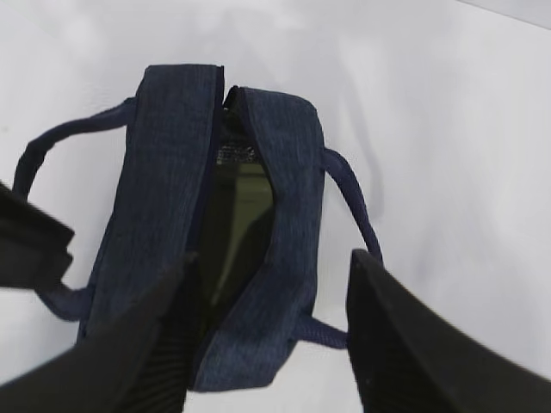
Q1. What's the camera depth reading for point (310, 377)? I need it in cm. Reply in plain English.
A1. It's about 41.0 cm away.

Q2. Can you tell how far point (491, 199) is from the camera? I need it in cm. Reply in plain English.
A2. Roughly 44.1 cm.

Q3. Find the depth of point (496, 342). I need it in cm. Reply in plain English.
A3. Estimated at 41.6 cm.

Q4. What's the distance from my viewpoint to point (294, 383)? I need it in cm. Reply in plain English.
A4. The camera is 40.9 cm from point (294, 383).

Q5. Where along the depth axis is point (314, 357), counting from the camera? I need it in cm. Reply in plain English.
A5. 41.3 cm from the camera.

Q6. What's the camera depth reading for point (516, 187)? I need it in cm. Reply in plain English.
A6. 44.4 cm or so.

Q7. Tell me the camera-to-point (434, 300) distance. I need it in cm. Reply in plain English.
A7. Around 42.3 cm.

